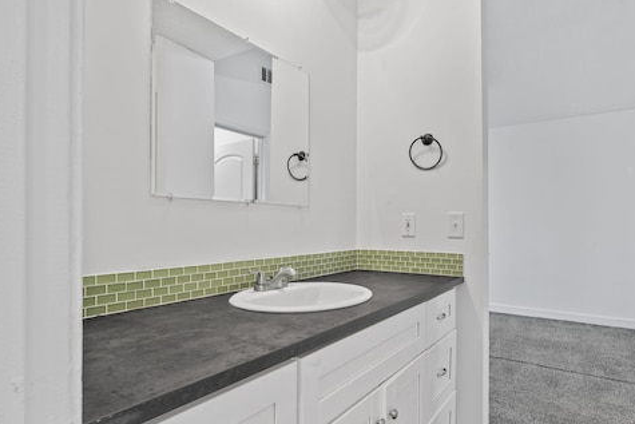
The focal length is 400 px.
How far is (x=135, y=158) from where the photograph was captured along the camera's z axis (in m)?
1.25

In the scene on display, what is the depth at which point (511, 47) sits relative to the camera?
361cm

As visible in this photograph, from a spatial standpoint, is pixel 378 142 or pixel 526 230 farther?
pixel 526 230

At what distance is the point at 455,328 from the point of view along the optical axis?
6.07 ft

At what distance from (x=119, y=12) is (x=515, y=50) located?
11.3ft

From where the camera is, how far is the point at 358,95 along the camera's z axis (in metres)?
2.31

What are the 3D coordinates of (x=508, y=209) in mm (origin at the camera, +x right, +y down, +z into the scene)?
(2187, -25, 4601)

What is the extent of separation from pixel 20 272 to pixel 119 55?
1.08m

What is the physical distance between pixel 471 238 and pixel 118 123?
152 cm

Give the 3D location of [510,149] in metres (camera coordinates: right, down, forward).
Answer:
(2.19, -0.71, 4.60)

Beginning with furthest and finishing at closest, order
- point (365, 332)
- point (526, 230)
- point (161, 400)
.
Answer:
point (526, 230)
point (365, 332)
point (161, 400)

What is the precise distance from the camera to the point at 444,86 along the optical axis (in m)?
2.00

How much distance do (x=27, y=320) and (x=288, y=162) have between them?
5.04ft

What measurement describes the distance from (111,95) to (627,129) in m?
4.62

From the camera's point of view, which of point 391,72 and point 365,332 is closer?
point 365,332

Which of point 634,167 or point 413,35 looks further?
point 634,167

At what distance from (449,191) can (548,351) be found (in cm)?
220

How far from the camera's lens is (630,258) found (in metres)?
3.90

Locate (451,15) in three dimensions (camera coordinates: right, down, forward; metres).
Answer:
(0.65, -0.95, 2.00)

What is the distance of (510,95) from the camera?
13.6ft

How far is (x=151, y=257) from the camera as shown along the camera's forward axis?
127cm

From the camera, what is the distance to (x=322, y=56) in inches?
81.4

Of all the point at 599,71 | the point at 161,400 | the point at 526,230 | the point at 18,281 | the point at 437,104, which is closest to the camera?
the point at 18,281
